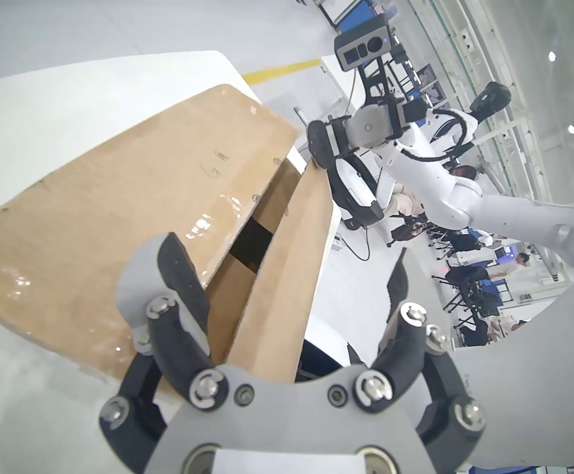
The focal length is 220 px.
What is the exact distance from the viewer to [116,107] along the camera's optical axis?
1.094 feet

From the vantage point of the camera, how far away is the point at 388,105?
25.3 centimetres

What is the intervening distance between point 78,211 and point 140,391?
122mm

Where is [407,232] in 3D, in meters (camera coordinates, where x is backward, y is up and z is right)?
(-2.651, 0.053, 1.472)

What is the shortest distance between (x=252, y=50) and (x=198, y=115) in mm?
2507

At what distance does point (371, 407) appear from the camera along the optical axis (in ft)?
0.176

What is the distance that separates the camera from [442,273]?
4.113 meters

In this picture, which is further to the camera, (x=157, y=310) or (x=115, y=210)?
(x=115, y=210)

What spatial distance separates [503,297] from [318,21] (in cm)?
654.5

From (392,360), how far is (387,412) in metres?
0.016

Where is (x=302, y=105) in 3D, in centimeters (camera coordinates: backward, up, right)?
(-243.9, 146.0, 16.9)

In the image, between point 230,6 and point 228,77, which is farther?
point 230,6

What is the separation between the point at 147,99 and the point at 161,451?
486 mm

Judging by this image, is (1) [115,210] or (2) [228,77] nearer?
(1) [115,210]

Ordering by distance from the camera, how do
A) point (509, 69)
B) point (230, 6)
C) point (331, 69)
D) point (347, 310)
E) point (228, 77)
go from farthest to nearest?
point (509, 69) > point (230, 6) > point (347, 310) > point (331, 69) > point (228, 77)

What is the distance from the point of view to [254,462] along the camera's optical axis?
1.79 inches

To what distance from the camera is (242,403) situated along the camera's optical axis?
0.192 feet

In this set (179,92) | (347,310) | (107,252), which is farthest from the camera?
(347,310)

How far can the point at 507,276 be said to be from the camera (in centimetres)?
392.1

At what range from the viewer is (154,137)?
187 millimetres

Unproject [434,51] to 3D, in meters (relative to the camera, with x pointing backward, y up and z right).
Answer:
(-4.515, 4.097, 3.246)

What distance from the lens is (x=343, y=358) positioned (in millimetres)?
942

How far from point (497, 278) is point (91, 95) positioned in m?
5.644
